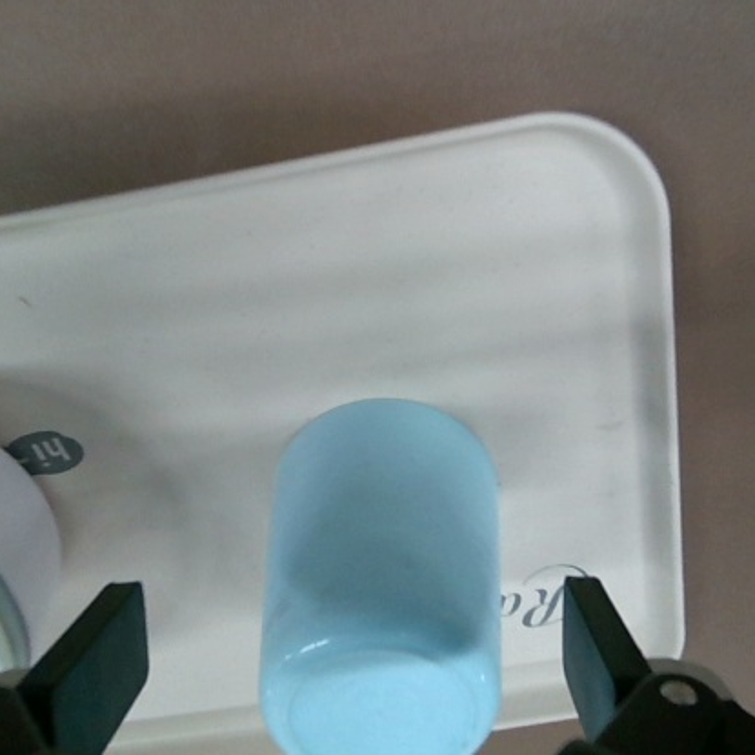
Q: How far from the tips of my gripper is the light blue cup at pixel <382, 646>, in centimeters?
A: 2.1 centimeters
